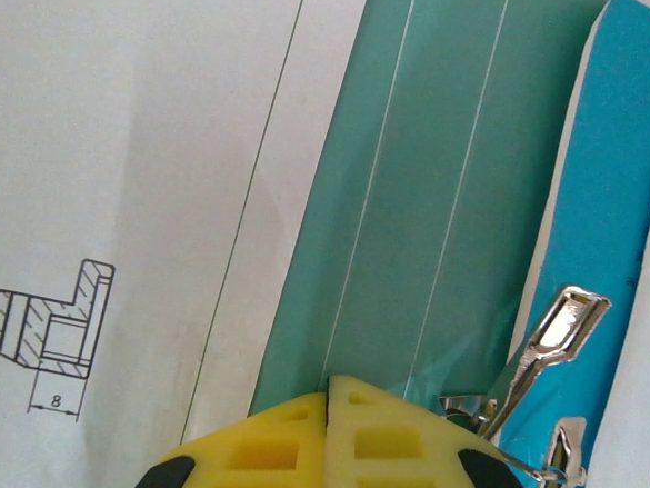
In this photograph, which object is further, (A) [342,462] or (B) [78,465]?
(B) [78,465]

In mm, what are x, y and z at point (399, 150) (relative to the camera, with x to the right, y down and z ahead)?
(18, -22, 103)

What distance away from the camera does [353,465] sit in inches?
2.47

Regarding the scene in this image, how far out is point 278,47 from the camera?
3.62 inches

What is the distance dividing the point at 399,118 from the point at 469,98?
0.78 inches

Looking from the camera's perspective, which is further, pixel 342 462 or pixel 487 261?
pixel 487 261

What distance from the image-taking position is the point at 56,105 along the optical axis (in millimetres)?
82

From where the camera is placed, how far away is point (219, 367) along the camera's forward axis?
0.097 metres

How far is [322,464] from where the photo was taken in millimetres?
65

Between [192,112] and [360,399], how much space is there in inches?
2.65

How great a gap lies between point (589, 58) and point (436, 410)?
0.316ft

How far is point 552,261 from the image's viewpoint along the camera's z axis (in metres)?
0.110

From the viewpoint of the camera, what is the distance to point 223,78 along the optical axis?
3.53 inches

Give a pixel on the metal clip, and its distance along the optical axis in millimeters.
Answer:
[556,332], 99 millimeters

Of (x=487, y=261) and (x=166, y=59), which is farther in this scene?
(x=487, y=261)

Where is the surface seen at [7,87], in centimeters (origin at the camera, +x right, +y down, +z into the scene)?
(-5.9, -2.9, 7.9)

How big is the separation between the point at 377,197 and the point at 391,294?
0.95 inches

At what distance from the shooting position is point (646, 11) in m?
0.108
